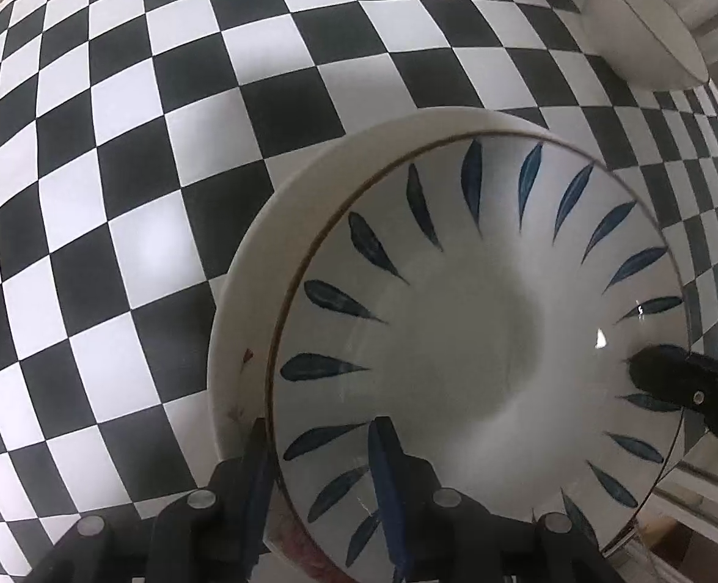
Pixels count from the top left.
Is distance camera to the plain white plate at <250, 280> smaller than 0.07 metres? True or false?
false
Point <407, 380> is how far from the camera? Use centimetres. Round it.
13
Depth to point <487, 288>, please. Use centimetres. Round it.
14
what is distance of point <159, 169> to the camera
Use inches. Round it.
6
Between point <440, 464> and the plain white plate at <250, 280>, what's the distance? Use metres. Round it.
0.10
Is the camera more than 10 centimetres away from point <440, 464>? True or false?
true
